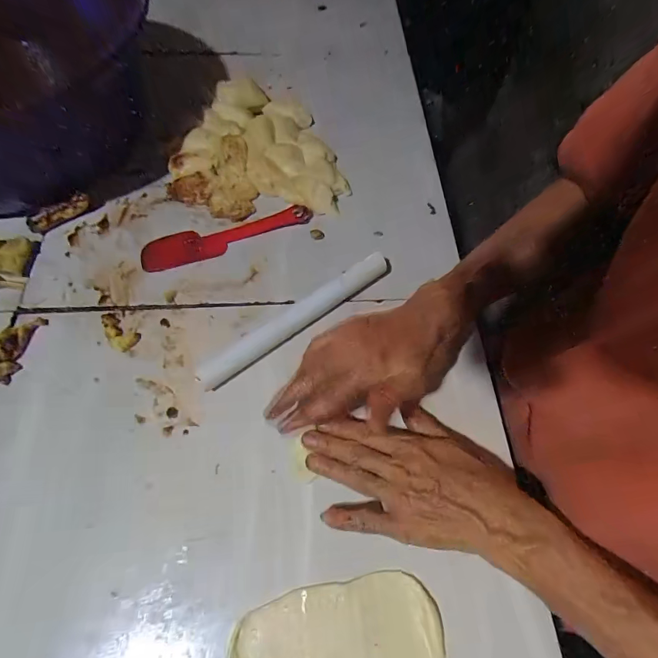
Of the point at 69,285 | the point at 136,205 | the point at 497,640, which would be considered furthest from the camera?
the point at 136,205

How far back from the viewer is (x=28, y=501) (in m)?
0.38

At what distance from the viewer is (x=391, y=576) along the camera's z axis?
0.30 m

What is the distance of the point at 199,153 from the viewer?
1.647 ft

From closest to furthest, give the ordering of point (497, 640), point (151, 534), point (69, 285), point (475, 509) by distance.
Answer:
point (475, 509), point (497, 640), point (151, 534), point (69, 285)

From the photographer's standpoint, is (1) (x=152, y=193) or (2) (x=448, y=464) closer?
(2) (x=448, y=464)

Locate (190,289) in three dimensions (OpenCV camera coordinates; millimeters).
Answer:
(-157, -44, 434)

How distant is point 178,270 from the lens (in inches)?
17.59

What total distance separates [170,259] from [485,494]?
402 mm

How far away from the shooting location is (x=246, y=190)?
1.623 ft

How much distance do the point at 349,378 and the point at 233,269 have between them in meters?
0.23

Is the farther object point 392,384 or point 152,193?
point 152,193

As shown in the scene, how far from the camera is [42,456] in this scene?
0.39m

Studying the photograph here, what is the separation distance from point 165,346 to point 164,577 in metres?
0.22

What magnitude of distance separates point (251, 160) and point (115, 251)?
8.02 inches

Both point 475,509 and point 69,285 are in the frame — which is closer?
point 475,509

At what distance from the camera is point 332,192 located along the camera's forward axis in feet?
1.62

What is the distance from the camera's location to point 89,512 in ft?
1.30

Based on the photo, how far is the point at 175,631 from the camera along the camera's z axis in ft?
1.10

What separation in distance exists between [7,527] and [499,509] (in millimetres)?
441

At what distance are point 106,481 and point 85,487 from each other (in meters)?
0.02

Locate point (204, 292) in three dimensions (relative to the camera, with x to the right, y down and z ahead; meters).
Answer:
(-0.140, -0.041, 0.432)

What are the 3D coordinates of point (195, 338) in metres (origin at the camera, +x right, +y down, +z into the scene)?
(-0.142, 0.010, 0.408)
